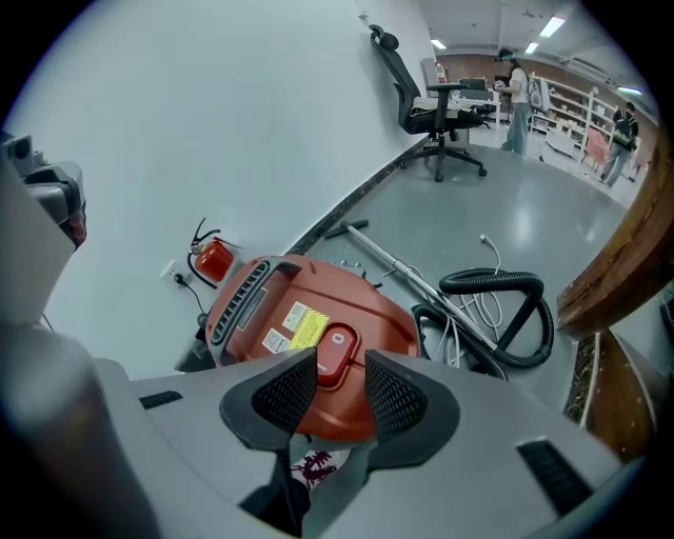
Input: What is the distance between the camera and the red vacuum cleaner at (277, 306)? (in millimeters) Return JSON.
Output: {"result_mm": 177}
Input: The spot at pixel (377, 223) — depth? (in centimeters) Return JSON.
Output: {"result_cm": 86.1}
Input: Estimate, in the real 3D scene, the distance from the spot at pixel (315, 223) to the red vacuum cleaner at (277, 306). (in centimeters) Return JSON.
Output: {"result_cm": 76.8}
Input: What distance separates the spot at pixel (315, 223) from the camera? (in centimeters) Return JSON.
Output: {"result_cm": 87.8}
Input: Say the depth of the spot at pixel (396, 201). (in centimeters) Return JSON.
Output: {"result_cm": 93.5}
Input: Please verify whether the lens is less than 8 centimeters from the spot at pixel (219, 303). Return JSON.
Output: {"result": false}
